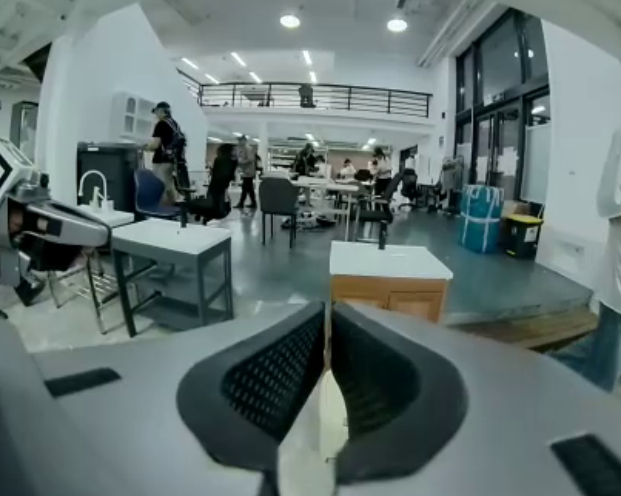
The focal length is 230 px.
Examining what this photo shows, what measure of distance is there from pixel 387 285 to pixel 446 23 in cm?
642.9

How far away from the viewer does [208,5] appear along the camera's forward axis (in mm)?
3905

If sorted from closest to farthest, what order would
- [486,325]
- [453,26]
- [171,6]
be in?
1. [486,325]
2. [453,26]
3. [171,6]

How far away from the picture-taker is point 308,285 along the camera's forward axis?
194.1 cm

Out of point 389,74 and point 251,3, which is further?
point 389,74

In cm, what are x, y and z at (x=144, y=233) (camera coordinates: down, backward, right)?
(-5.0, -134.5, -105.5)

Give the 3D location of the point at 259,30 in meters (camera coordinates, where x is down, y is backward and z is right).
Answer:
(-5.995, -4.747, -1.622)

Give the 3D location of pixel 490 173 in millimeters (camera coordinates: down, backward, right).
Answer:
(-1341, -3712, 3607)

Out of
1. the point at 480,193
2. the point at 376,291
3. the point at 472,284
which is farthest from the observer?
the point at 480,193

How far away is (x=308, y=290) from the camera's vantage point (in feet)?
6.150

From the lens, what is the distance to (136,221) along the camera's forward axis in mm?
2095

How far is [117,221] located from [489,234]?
3954mm

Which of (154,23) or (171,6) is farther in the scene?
(154,23)

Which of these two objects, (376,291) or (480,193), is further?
(480,193)

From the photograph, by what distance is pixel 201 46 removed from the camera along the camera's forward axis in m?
5.010

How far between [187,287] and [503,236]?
3.680m

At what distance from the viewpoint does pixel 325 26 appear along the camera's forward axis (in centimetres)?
463.8

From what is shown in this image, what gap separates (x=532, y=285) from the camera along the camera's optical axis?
1830 millimetres

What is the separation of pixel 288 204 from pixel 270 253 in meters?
0.571

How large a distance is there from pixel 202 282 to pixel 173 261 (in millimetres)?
197

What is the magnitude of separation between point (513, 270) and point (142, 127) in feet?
18.472

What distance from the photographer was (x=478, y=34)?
3.088 m

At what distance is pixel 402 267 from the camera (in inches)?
45.45
